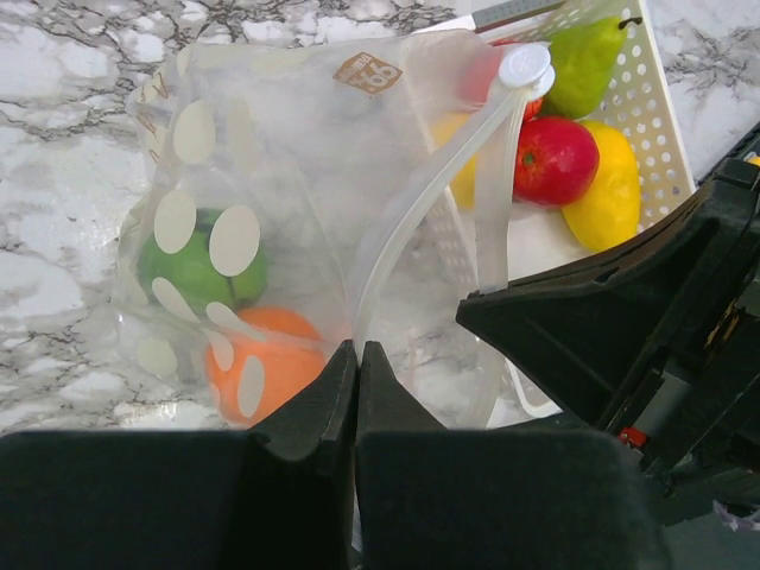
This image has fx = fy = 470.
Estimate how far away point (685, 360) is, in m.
0.146
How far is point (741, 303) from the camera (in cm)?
12.1
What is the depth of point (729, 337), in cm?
12.8
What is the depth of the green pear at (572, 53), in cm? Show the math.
Actual span ~ 5.4 cm
Opposite edges: (551, 43), (612, 74)
Span in the image = sqrt((612 - 551)**2 + (74 - 43)**2) = 68 px
Distance = focal length * actual span / span in the image = 470 * 5.4 / 68 = 37.3 cm
